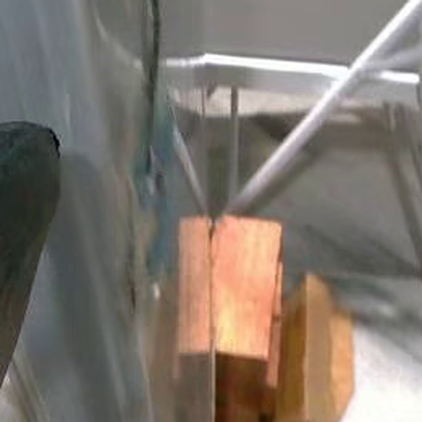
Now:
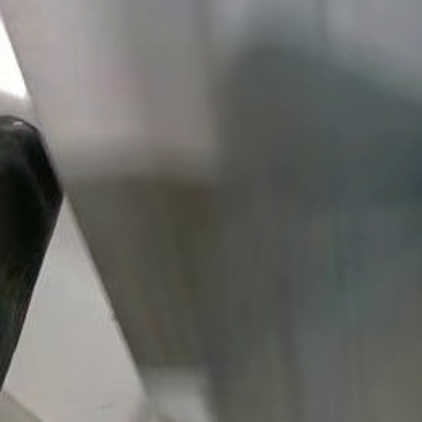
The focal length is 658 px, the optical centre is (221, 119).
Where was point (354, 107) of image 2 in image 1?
out of view
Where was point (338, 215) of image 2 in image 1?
out of view
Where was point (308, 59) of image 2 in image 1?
out of view
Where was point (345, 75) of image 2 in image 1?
out of view
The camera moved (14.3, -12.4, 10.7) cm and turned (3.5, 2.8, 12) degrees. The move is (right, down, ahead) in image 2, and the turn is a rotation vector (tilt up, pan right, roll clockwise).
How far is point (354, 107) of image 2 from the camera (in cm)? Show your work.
Same point in image 1: out of view, so can't triangulate
Depth ~ 9.0 cm
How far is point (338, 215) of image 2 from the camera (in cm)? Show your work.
Same point in image 1: out of view, so can't triangulate
Depth ~ 9.8 cm
